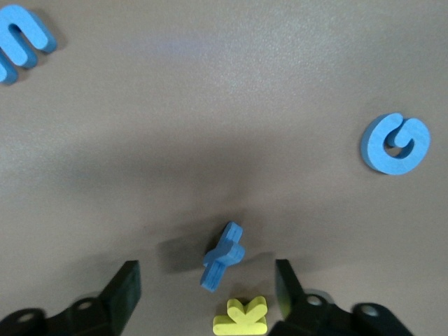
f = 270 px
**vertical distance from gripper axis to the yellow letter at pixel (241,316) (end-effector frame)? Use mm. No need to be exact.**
27 mm down

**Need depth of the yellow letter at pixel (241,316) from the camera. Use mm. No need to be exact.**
159 mm

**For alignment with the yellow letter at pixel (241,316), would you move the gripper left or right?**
right

